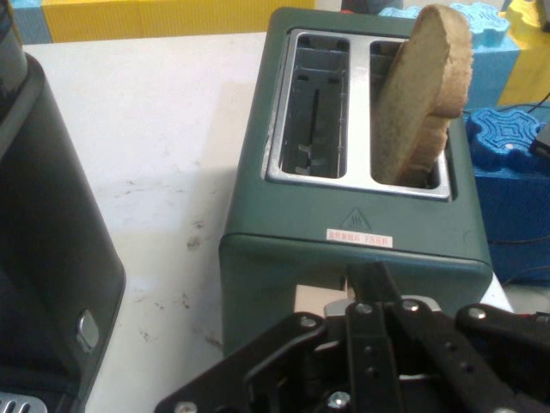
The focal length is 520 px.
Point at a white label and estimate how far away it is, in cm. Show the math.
Pixel: (339, 236)
Opposite edges: (327, 234), (392, 242)
Size in the image = sqrt((392 - 327)^2 + (242 - 234)^2) = 65 px
Physical size: about 3.0 cm
Depth = focal length * physical size / size in the image = 520 * 3.0 / 65 = 24.0 cm
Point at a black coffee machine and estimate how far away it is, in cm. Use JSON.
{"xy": [62, 271], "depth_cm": 29.1}
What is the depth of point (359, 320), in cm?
13.0
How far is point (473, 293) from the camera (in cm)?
24.2
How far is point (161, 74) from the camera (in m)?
0.582
